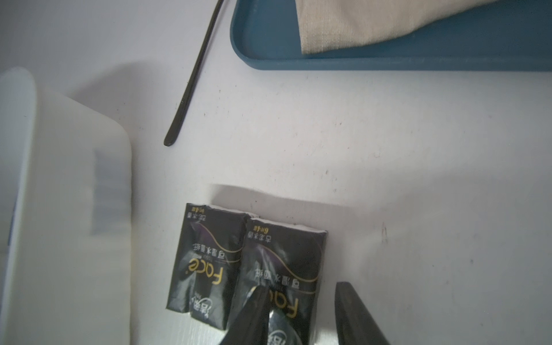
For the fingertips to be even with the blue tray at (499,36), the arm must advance 61 mm.
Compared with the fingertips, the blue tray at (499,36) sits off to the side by 108 mm to the right.
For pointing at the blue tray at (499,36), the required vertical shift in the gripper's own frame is up.
